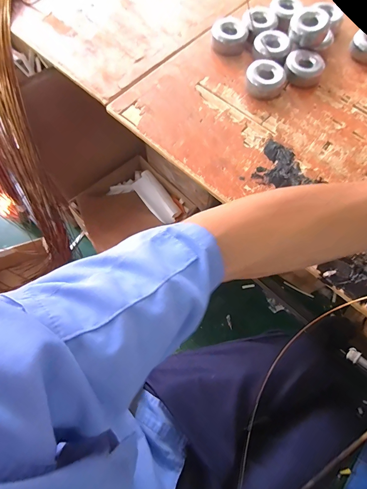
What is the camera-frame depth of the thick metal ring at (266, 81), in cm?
55.0
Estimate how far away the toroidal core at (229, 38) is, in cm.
59.5
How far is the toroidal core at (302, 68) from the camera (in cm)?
56.5
